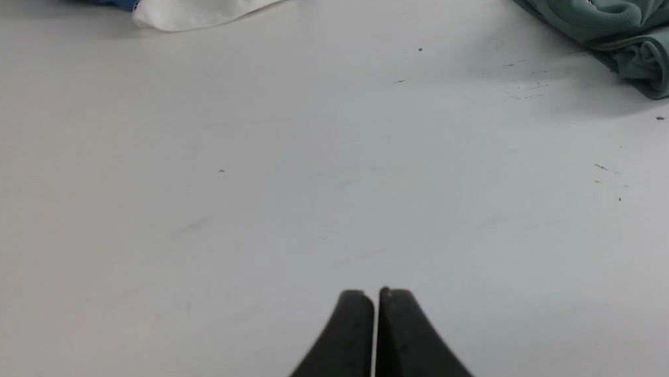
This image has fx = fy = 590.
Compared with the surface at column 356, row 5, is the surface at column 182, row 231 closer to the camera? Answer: yes
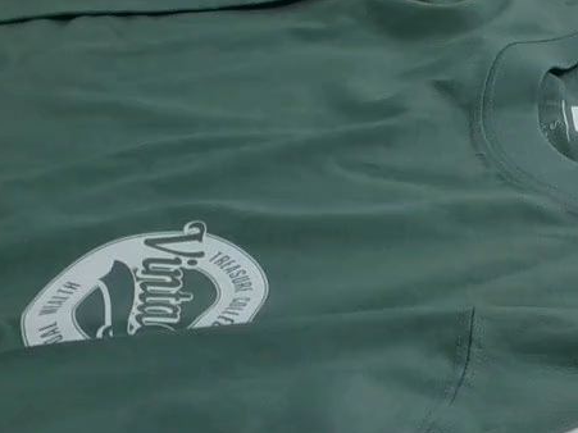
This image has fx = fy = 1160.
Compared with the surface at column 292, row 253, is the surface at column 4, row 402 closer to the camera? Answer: yes
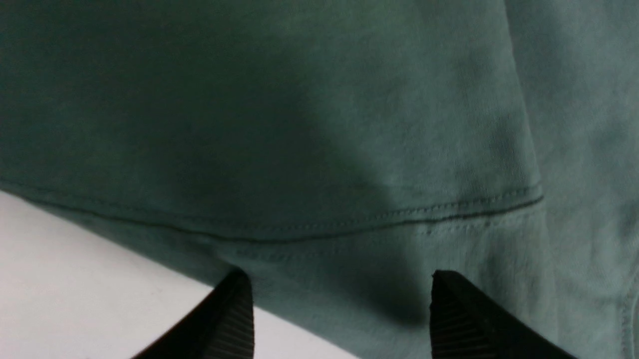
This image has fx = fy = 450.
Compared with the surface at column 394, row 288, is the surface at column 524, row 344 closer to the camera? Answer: yes
